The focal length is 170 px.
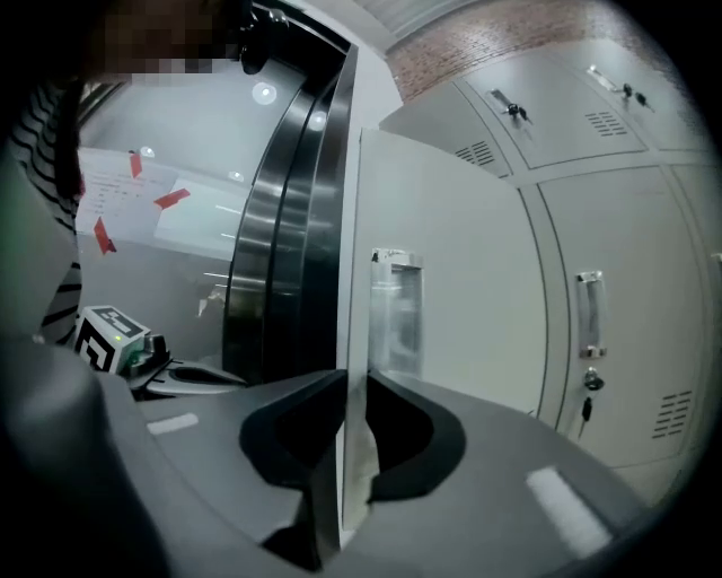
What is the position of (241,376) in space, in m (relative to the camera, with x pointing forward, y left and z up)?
(0.331, 0.286, -0.215)

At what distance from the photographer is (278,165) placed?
1.454ft

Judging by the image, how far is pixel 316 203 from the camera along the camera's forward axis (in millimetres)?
291

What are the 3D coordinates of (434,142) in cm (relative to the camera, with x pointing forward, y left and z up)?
(30.5, -16.8, 33.1)

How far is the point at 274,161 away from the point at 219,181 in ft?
0.602

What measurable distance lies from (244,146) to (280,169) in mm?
149

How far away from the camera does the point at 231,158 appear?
358 mm

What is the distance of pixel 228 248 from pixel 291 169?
321 millimetres

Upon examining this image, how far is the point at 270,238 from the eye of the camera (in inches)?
16.47

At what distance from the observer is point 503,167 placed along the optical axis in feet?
0.664

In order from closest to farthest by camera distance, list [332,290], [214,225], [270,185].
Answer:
[332,290] < [214,225] < [270,185]

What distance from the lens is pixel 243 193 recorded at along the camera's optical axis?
384 millimetres

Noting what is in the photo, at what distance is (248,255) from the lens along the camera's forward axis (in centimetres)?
37.9

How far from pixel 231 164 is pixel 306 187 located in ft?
1.014

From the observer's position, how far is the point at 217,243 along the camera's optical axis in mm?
338

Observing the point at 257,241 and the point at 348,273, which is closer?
the point at 348,273

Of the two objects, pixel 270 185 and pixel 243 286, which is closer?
pixel 243 286
